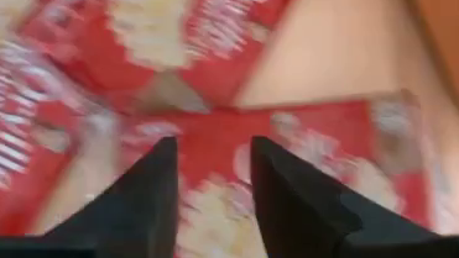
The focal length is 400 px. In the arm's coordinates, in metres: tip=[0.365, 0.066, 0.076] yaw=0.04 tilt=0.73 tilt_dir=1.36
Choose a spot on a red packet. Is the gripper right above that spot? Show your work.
Red packet: at (156, 24)
Spot straight below the gripper: (163, 182)
Offset right in the picture ~ -0.007 m
Offset up in the picture ~ 0.080 m
Picture right, in the arm's axes = (cos(yaw), sin(yaw)) = (cos(0.04), sin(0.04)) = (0.999, 0.040)
Picture up, in the arm's axes = (-sin(yaw), cos(yaw)) = (-0.040, 0.999)
Move = offset right * picture right + offset up * picture up = -0.007 * (0.999, 0.040) + 0.080 * (-0.040, 0.999) = (-0.010, 0.080) m
Goal = tip + move = (0.365, 0.066) + (-0.010, 0.080) = (0.355, 0.146) m
Length of the move = sqrt((-0.010)**2 + 0.080**2) = 0.081 m
Lined up (within 0.02 m)? 0.081 >= 0.02, so no
